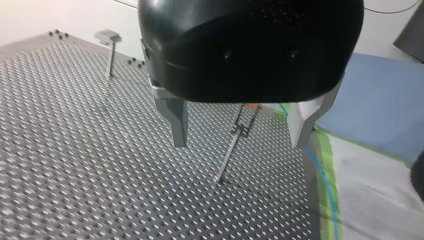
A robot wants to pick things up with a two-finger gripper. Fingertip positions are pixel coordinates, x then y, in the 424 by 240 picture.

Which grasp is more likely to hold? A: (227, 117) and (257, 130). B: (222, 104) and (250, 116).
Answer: A

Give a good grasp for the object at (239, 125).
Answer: [[232, 114], [258, 134]]

